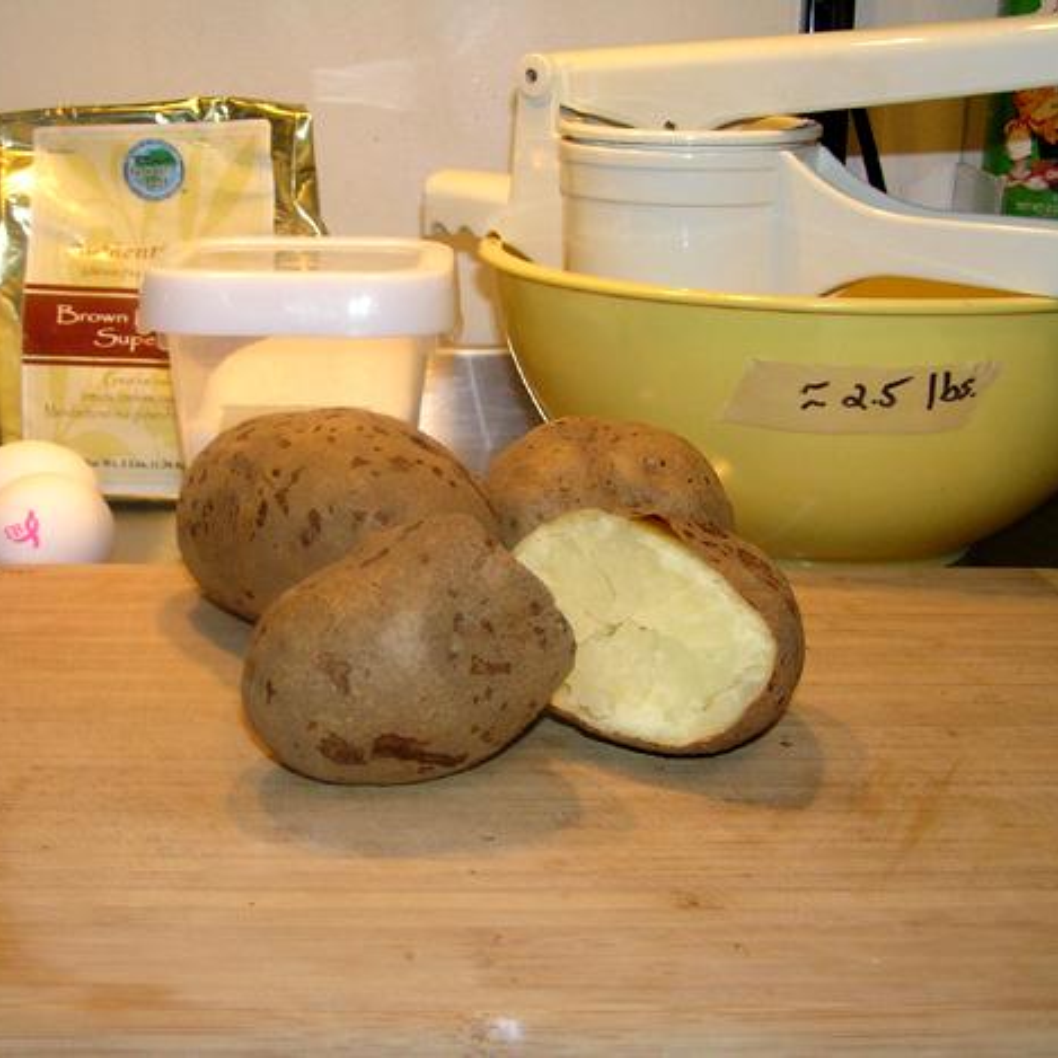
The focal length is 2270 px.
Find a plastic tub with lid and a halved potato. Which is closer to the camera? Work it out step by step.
Plastic tub with lid: pixel (296, 325), depth ≈ 100.0 cm
Halved potato: pixel (668, 630), depth ≈ 85.1 cm
Comparison: 85.1 < 100.0
Answer: halved potato
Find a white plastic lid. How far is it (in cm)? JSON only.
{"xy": [301, 287], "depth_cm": 99.7}
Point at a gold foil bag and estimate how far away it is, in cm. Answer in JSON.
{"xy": [107, 251], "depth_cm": 115.3}
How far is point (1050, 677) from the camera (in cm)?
90.3
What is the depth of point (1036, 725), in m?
0.869
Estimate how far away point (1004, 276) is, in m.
0.938
